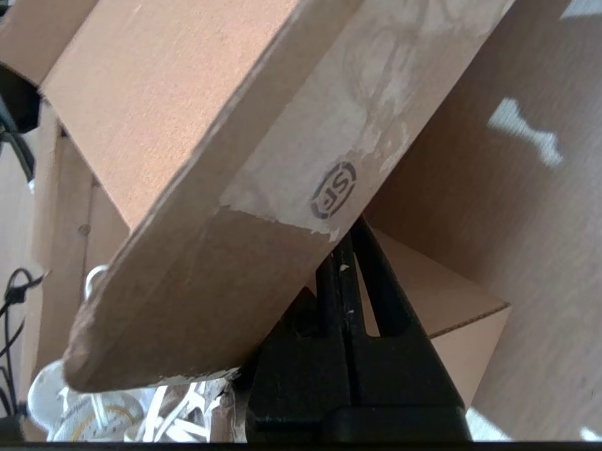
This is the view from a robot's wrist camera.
<question>Can you tell me whether the surface at x=481, y=232 or the surface at x=571, y=195 is closer to the camera?
A: the surface at x=571, y=195 B: the surface at x=481, y=232</question>
<answer>A</answer>
<question>How far is the surface at x=571, y=195 from the surface at x=583, y=84?
A: 3.3 cm B: 4.9 cm</question>
<answer>B</answer>
<question>Give the depth of the surface at x=523, y=190 relative to the camera.
A: 36.1 cm B: 19.5 cm</question>
<answer>B</answer>
<question>What is the depth value of the surface at x=571, y=383?
A: 36.9 cm B: 18.3 cm</question>
<answer>B</answer>
<question>Is the surface at x=583, y=84 nearer than 8 cm to the camera or not?
A: Yes B: No</question>
<answer>B</answer>
<question>The surface at x=527, y=132 — depth?
A: 19.3 cm B: 33.5 cm C: 11.1 cm</question>
<answer>A</answer>
